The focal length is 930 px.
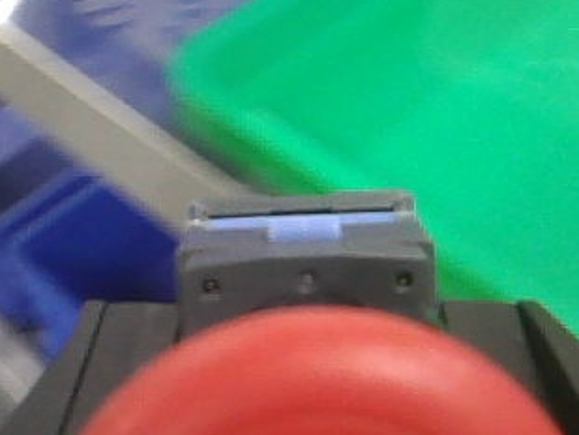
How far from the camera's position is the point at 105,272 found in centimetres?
90.5

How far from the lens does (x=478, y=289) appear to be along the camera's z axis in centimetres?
34.0

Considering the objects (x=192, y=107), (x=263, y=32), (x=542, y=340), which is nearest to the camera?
(x=542, y=340)

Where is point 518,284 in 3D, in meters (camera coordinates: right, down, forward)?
(0.083, 0.024, 0.339)

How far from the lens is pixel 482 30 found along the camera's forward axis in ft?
1.64

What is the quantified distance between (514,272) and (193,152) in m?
0.16

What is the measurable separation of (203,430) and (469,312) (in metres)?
0.05

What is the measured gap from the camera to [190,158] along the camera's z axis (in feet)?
1.38

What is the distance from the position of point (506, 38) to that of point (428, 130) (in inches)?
3.53

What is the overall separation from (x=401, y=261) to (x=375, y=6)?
427mm

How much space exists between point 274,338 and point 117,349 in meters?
0.04

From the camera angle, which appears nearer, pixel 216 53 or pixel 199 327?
pixel 199 327

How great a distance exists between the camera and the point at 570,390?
0.330ft

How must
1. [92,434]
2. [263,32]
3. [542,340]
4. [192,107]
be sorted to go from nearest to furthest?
[92,434] → [542,340] → [192,107] → [263,32]

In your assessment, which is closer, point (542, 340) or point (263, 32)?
point (542, 340)

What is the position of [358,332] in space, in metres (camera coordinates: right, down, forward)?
(0.006, 0.010, 0.081)

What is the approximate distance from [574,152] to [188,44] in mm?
191

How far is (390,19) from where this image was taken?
0.51 metres

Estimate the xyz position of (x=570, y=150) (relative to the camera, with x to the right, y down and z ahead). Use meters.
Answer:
(0.131, -0.031, 0.427)

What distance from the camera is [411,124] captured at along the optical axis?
0.45 metres

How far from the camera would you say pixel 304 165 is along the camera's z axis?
0.39 metres

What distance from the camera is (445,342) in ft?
0.27

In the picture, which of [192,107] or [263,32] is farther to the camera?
[263,32]
